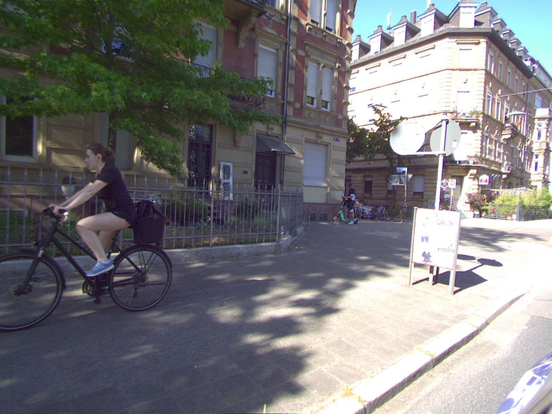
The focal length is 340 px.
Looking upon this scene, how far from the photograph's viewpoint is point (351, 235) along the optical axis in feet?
36.7

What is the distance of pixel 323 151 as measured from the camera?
54.7ft

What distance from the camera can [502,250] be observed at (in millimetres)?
10466

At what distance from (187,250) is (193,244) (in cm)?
23

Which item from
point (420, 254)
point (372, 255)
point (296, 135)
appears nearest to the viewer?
point (420, 254)

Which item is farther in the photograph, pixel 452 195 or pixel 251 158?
pixel 452 195

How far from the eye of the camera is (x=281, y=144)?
14272 mm

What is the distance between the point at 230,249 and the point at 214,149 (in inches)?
282

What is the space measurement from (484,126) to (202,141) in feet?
91.0

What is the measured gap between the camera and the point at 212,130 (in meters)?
12.9

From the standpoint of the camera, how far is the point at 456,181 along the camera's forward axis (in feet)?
87.8

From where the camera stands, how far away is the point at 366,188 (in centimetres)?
3741

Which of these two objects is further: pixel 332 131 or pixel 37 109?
pixel 332 131

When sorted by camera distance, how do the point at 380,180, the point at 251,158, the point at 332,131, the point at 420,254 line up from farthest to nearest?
the point at 380,180
the point at 332,131
the point at 251,158
the point at 420,254

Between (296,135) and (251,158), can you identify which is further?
(296,135)

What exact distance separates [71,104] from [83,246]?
2396mm

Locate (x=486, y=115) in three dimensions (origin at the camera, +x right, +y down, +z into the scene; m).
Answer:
(18.51, -7.79, 30.86)

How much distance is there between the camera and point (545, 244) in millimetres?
12633

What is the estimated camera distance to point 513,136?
117 ft

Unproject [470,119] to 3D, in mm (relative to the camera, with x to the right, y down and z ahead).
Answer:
(16627, -7225, 29972)

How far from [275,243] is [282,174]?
26.4ft

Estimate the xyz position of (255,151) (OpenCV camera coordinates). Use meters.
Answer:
(-0.86, -2.19, 14.08)

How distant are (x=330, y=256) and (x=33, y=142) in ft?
28.4
